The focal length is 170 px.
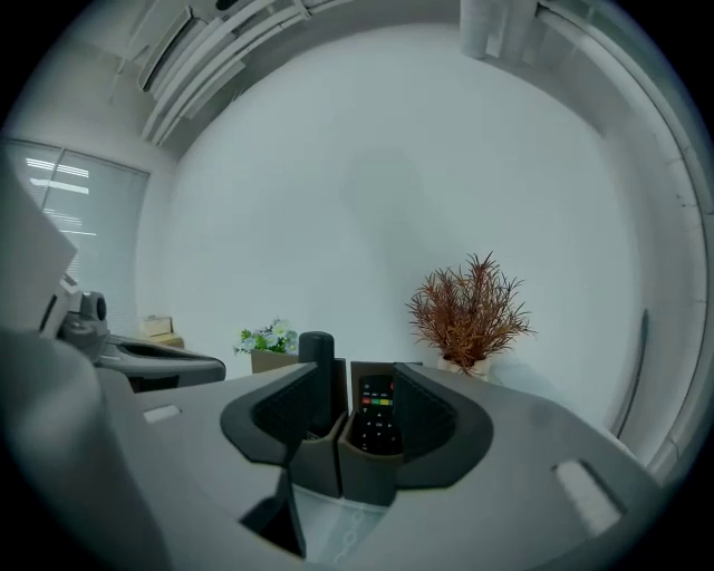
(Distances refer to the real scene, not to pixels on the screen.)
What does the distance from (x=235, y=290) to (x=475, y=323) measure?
731mm

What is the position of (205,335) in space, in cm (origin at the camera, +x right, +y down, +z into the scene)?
(-69.8, 24.1, 61.1)

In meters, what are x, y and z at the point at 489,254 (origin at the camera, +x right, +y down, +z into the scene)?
(0.318, -0.068, 0.339)

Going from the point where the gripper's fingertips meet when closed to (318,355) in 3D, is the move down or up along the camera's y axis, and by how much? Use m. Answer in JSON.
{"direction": "down", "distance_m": 0.024}

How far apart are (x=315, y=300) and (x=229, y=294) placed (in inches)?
15.75

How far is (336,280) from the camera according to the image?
44.7cm

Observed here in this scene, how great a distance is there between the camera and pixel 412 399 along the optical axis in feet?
0.28

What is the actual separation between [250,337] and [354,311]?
27.1 centimetres

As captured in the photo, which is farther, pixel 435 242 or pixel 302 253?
pixel 302 253

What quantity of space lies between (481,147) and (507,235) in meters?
0.27

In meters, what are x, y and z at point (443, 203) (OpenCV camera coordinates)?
(0.218, -0.200, 0.372)

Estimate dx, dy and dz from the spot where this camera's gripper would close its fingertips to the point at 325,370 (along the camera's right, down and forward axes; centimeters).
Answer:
(-2.6, 4.0, 6.0)

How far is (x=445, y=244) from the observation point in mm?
371

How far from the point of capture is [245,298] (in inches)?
21.38

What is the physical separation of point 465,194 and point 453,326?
331mm

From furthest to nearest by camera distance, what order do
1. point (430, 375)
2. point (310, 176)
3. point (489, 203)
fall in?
point (310, 176)
point (489, 203)
point (430, 375)

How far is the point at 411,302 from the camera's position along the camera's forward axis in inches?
15.38

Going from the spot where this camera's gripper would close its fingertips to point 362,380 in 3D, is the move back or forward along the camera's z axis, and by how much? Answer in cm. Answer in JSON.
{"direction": "forward", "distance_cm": 6.0}

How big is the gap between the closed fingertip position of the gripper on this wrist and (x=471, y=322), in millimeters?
247

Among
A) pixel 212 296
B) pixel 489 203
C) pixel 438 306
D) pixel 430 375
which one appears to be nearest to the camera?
pixel 430 375

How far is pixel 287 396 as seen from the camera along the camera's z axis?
3.00 inches

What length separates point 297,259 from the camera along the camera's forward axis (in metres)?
0.49

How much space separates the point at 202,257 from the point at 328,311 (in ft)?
2.40

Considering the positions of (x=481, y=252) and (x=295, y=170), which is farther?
(x=295, y=170)

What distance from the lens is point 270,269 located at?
514 millimetres

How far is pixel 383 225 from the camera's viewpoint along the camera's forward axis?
1.366ft

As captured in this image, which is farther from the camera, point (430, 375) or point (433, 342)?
point (433, 342)
